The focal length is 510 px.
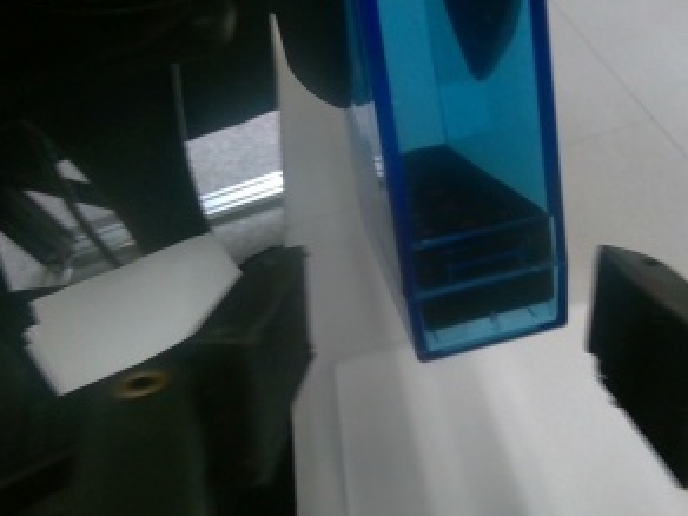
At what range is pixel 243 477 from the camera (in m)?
0.076

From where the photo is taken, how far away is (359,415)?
0.644ft

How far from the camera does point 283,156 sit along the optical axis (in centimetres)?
31.1

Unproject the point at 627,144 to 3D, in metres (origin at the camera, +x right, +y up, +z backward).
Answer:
(0.139, 0.056, -0.235)

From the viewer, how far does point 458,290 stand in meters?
0.071

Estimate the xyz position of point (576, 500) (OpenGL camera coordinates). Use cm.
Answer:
(7.3, -7.7, -15.5)

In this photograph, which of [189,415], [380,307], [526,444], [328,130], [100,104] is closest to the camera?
[189,415]

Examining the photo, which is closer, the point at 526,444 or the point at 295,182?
the point at 526,444

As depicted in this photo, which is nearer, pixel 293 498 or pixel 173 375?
pixel 173 375

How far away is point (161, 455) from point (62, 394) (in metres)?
0.233

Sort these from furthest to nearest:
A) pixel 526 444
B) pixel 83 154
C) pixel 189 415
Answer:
pixel 83 154, pixel 526 444, pixel 189 415

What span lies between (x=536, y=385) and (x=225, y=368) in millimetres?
142

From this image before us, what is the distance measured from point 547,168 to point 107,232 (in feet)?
4.621

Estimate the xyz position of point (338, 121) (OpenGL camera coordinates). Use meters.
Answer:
(-0.003, 0.084, -0.316)

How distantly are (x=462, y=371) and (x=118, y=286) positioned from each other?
0.701ft

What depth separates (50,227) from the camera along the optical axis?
1.342m

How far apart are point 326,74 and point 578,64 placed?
10.64 inches

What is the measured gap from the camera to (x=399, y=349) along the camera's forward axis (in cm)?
20.8

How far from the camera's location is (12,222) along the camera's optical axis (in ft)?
4.186

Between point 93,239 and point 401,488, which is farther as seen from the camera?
point 93,239

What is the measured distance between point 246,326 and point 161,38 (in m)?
0.277

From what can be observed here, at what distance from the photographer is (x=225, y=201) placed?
133.8 cm

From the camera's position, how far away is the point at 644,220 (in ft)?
0.680
